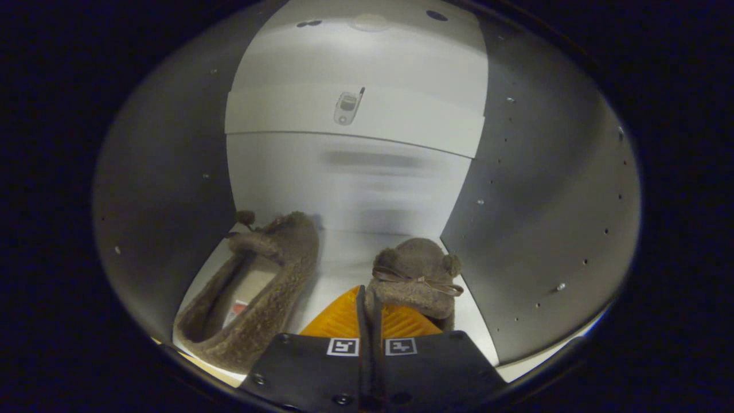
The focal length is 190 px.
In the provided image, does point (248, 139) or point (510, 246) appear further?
point (248, 139)

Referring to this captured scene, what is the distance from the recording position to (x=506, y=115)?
14.7 cm

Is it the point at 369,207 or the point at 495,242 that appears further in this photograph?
the point at 369,207

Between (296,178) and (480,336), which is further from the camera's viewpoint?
(296,178)

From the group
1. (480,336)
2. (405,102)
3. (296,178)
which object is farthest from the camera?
(296,178)

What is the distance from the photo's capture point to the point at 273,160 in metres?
0.208

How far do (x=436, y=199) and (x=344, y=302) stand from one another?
20.7 centimetres

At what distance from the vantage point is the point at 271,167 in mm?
214

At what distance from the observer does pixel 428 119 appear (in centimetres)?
19.3

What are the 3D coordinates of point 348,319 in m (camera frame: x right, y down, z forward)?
(-0.014, 0.070, 0.093)

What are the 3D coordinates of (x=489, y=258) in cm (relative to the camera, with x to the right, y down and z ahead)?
(13.4, 5.8, 17.9)

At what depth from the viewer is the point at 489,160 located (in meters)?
0.192

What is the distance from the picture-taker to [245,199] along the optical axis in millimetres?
238

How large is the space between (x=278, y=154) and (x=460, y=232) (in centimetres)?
27.3

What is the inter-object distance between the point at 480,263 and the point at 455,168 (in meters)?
0.146

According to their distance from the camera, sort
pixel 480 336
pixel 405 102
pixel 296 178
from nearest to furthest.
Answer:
pixel 480 336
pixel 405 102
pixel 296 178

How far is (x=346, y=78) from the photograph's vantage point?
6.26 inches

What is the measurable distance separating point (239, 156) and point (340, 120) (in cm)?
14.6

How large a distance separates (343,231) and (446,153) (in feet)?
0.645

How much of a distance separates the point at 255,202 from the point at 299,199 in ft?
0.244

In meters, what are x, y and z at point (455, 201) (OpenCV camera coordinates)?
(0.127, -0.022, 0.265)

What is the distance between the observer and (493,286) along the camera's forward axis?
160mm

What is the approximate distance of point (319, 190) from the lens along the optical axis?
0.240 metres
